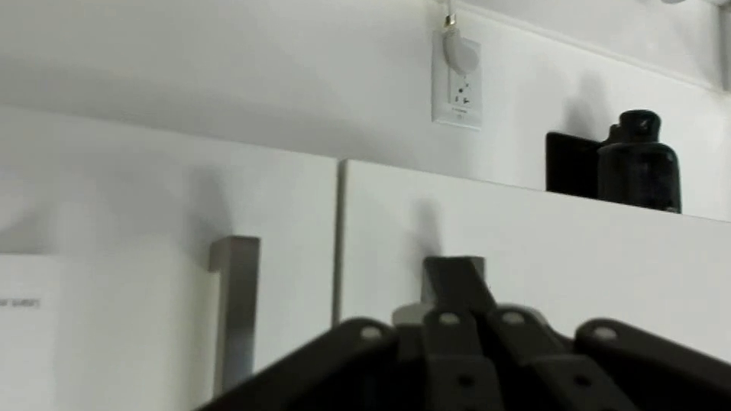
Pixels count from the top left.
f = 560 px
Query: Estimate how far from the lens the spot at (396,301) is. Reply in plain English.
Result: Maybe 0.275 m.
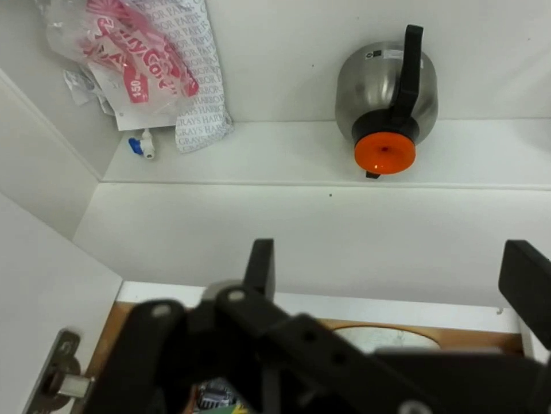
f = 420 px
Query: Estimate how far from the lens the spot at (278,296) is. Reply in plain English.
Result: Maybe 0.342 m.
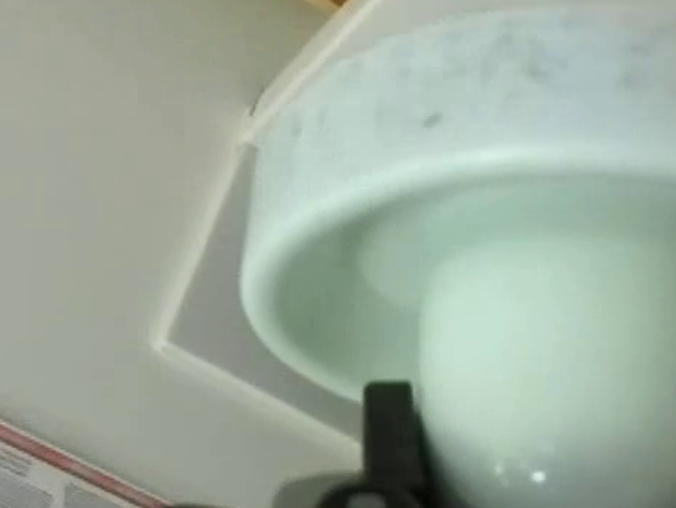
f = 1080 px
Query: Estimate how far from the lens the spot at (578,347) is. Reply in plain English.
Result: Maybe 0.143 m.
